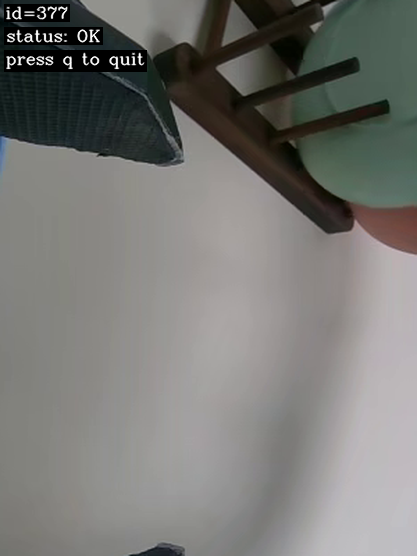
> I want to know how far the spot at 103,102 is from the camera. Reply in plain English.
Somewhere near 7.6 cm.
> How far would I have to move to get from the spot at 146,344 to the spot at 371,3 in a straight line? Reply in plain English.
Around 24.7 cm, point to point.
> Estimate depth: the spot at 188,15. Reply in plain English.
Around 33.1 cm.
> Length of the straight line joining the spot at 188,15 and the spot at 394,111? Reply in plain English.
It comes to 13.3 cm.
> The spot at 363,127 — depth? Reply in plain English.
Somewhere near 31.2 cm.
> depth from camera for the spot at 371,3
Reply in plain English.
Around 33.9 cm.
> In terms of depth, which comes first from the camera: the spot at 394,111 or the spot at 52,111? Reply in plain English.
The spot at 52,111 sits closer.
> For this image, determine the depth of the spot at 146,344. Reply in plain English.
Roughly 27.9 cm.
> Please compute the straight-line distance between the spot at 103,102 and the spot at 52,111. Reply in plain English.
About 0.8 cm apart.
